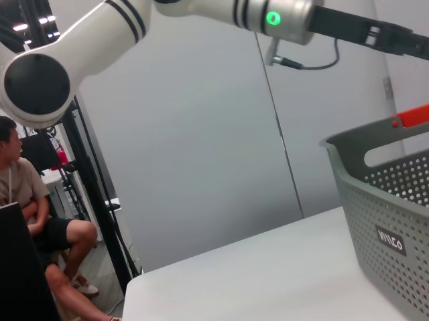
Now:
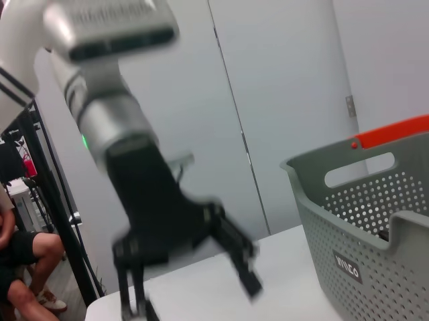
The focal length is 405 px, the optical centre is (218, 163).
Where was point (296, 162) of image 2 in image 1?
[336, 140]
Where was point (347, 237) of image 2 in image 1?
[392, 209]
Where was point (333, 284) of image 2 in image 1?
[374, 260]
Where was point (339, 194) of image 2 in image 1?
[379, 173]
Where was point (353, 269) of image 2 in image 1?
[397, 242]
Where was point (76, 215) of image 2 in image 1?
[112, 201]
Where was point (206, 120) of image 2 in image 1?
[240, 104]
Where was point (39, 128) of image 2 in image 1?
[76, 115]
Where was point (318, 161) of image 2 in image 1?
[358, 140]
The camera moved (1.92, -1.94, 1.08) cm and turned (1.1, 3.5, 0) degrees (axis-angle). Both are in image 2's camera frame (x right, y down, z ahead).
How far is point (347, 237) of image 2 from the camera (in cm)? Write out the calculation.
In image 1: (392, 209)
Lens distortion: small
With the camera's turn undone = (392, 209) rotated by (-1.1, -3.5, 0) degrees = (364, 216)
Parallax in y = 216 - 237 = -21 px
Pixels from centre = 216 - 163 = 53 px
Depth = (focal length · move down - pixels from centre · move ahead) / parallax = (405 · (-1.94) - 53 · 1.08) / (-21) = (-785.7 - 57.24) / (-21) = -842.94 / (-21) = 40.1 cm
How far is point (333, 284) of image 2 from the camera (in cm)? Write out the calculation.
In image 1: (374, 260)
Lens distortion: small
With the camera's turn undone = (374, 260) rotated by (-1.1, -3.5, 0) degrees = (347, 266)
Parallax in y = 266 - 284 = -18 px
Pixels from centre = 266 - 163 = 103 px
Depth = (focal length · move down - pixels from centre · move ahead) / parallax = (405 · (-1.94) - 103 · 1.08) / (-18) = (-785.7 - 111.24) / (-18) = -896.94 / (-18) = 49.8 cm
